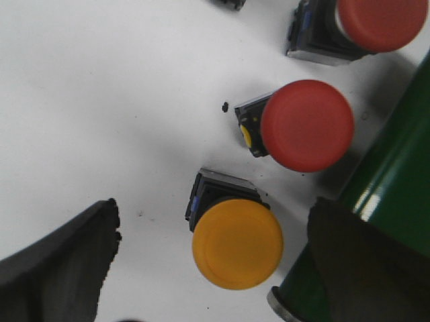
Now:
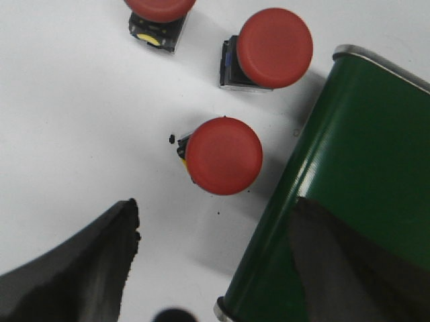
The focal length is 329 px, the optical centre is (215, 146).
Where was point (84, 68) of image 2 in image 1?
[138, 17]
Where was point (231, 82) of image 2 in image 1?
[308, 46]
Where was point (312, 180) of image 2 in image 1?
[402, 167]
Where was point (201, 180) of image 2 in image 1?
[277, 151]
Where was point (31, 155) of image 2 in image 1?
[71, 108]
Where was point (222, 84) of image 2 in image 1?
[292, 49]
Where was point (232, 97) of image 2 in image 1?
[297, 68]
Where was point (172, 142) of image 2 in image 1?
[225, 110]
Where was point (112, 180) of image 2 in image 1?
[156, 145]
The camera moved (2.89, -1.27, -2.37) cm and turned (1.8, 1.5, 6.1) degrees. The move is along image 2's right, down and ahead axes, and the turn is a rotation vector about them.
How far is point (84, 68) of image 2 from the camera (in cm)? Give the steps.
Match in image 1: (138, 17)
Lens distortion: small
With the camera's turn undone = (138, 17) rotated by (-1.8, -1.5, -6.1) degrees = (117, 37)
Parallax in x = 117 - 84 = 33 px
Pixels from centre = 117 - 215 = -98 px
Depth = (focal length · move right - pixels from centre · move ahead) / parallax = (329 · 2.89 - (-98) · (-2.37)) / 33 = (950.81 - 232.26) / 33 = 718.55 / 33 = 21.8 cm
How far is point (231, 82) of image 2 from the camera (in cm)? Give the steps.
Match in image 1: (308, 46)
Lens distortion: small
With the camera's turn undone = (308, 46) rotated by (-1.8, -1.5, -6.1) degrees = (288, 49)
Parallax in x = 288 - 231 = 57 px
Pixels from centre = 288 - 215 = 73 px
Depth = (focal length · move right - pixels from centre · move ahead) / parallax = (329 · 2.89 - 73 · (-2.37)) / 57 = (950.81 - (-173.01)) / 57 = 1123.82 / 57 = 19.7 cm
